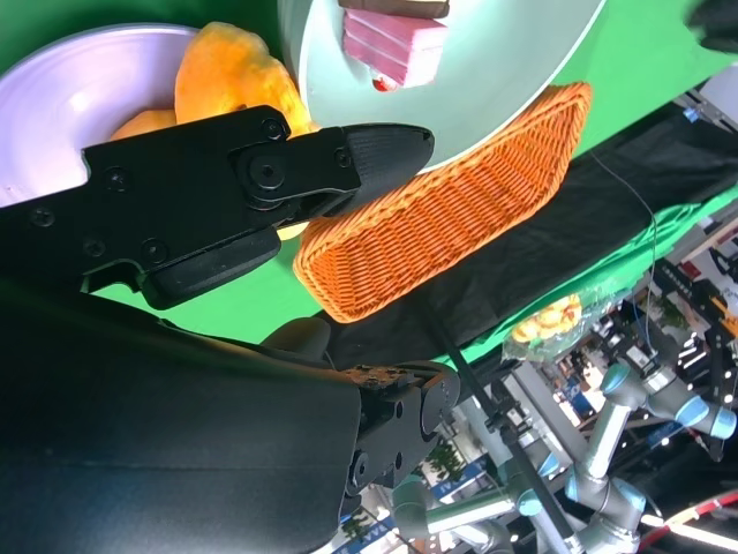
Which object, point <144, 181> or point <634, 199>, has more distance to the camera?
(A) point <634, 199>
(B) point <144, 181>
(A) point <634, 199>
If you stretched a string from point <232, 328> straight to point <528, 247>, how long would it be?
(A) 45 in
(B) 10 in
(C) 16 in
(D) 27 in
(D) 27 in
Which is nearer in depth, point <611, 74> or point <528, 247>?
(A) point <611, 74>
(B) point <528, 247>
(A) point <611, 74>
